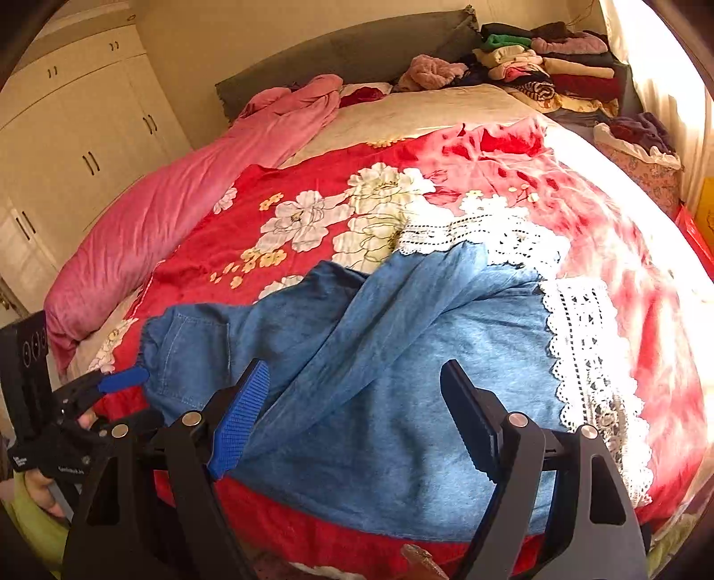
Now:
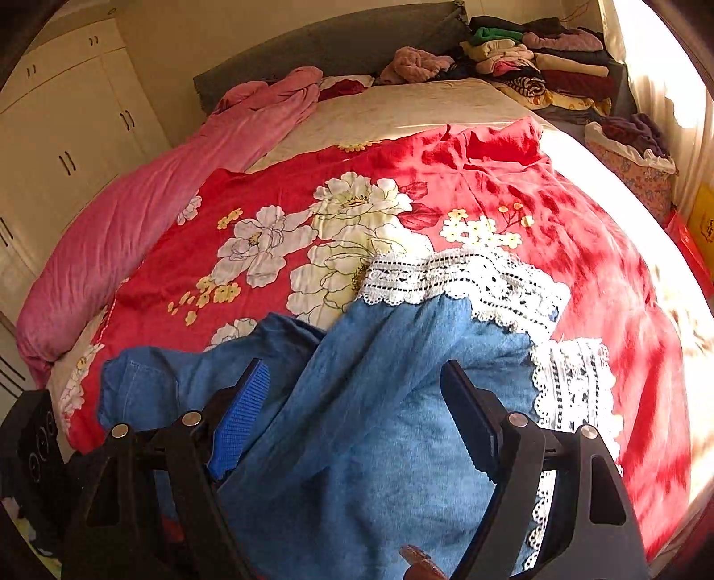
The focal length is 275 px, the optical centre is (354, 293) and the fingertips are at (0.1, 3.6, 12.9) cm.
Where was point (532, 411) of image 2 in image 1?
[546, 328]
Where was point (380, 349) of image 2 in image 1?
[418, 277]
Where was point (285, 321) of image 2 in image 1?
[335, 267]
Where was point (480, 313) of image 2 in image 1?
[496, 260]
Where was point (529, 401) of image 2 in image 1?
[542, 320]
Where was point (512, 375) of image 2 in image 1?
[526, 300]
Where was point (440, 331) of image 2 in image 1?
[465, 264]
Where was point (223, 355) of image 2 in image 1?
[273, 302]
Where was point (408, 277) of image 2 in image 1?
[435, 235]
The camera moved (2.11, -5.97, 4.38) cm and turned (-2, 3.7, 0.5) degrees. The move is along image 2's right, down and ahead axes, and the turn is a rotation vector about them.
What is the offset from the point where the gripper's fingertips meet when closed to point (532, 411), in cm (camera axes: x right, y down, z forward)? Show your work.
Match in image 1: (546, 328)
Lens distortion: too large to triangulate
Depth ≈ 14.4 cm
Right of the camera ≈ 12.0 cm
Down from the camera ≈ 7.9 cm
From the fingertips = (right, down, depth) - fingertips = (12.0, 7.9, 14.4) - (0.1, 3.6, 12.9) = (11.9, 4.3, 1.5) cm
Between the fingers? no
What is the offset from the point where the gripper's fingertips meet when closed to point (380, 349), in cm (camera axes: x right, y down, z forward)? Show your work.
Match in image 1: (418, 277)
Lens distortion: small
Corrected for the turn = (418, 277) rotated by (2, -3.7, -0.5) degrees = (399, 267)
Shift in y = 267 - 349 = -82 px
Pixels from centre = 267 - 293 = -26 px
Depth = (focal length × move down - pixels from centre × move ahead) / shift = (275 × (-5.97) - (-26) × 4.38) / (-82) = (-1641.75 - (-113.88)) / (-82) = -1527.87 / (-82) = 18.6 cm
Right of the camera = (x - centre x) × depth / focal length = (380 - 354) × 18.6 / 275 = 1.8 cm
Down from the camera = (y - centre y) × depth / focal length = (349 - 293) × 18.6 / 275 = 3.8 cm
From the fingertips = (right, down, depth) - fingertips = (1.8, 3.8, 18.6) - (0.1, 3.6, 12.9) = (1.7, 0.2, 5.7) cm
Between the fingers? no
